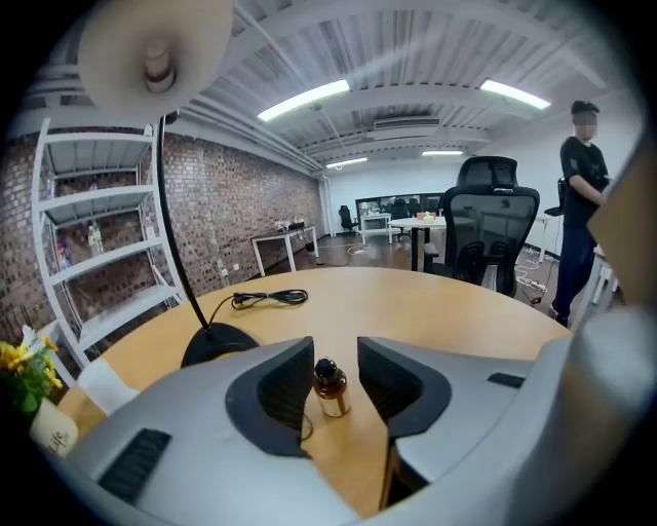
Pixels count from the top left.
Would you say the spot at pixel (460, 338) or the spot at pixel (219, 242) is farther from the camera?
The spot at pixel (219, 242).
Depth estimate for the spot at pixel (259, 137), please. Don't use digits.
Two hundred twenty-one centimetres.
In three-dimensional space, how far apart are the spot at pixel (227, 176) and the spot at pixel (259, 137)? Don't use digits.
Ninety-four centimetres.
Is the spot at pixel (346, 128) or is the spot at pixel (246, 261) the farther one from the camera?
The spot at pixel (346, 128).
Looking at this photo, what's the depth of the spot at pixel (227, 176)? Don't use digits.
Two hundred five centimetres.
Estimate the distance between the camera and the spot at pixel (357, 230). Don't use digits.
Five hundred forty-nine centimetres.
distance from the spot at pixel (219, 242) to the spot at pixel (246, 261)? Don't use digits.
Sixty centimetres.
